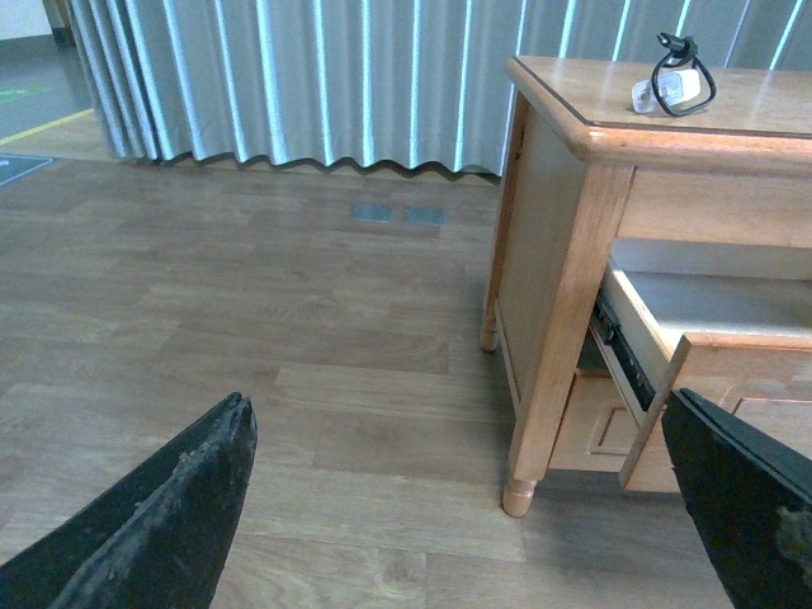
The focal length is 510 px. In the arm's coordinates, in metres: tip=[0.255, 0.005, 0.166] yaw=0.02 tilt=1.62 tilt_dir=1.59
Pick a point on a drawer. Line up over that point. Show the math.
Drawer: at (728, 336)
Spot straight below the gripper: below the image
Error right in the image ~ 0.194 m
Error up in the image ~ 0.189 m
Image right, in the arm's axes = (cos(yaw), sin(yaw)) = (cos(0.02), sin(0.02)) = (1.000, 0.020)
Image up, in the arm's axes = (-sin(yaw), cos(yaw)) = (-0.020, 1.000)
Move = error right * image right + error up * image up = 0.194 * (1.000, 0.020) + 0.189 * (-0.020, 1.000) = (0.190, 0.193) m
New position = tip + move = (0.255, 0.005) + (0.190, 0.193) = (0.445, 0.198) m
Distance to move = sqrt(0.190**2 + 0.193**2) = 0.271 m
Lined up to begin with (within 0.02 m)? 0.271 >= 0.02, so no
